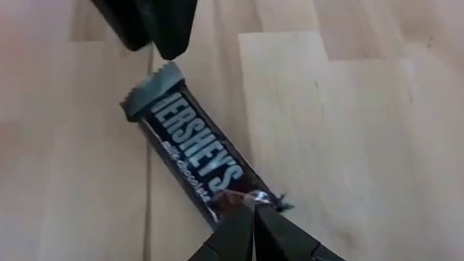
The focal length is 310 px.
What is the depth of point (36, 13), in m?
0.168
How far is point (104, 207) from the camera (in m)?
0.129
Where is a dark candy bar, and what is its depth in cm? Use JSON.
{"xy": [214, 173], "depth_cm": 12.6}
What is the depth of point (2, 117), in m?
0.143
